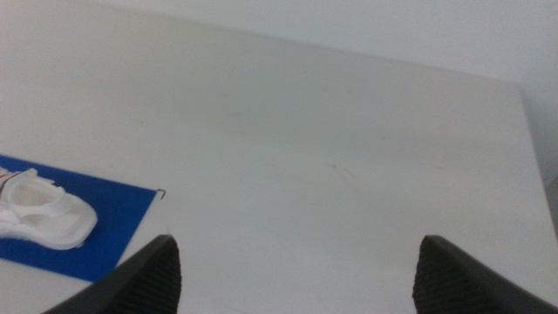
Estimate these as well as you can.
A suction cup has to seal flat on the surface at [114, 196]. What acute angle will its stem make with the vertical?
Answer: Approx. 2 deg.
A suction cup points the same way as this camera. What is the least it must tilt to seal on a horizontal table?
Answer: Approx. 43 deg.
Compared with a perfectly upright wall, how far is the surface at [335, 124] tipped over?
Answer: Approx. 90 deg.
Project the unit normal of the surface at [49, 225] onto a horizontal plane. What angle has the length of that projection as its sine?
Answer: Approx. 6 deg.
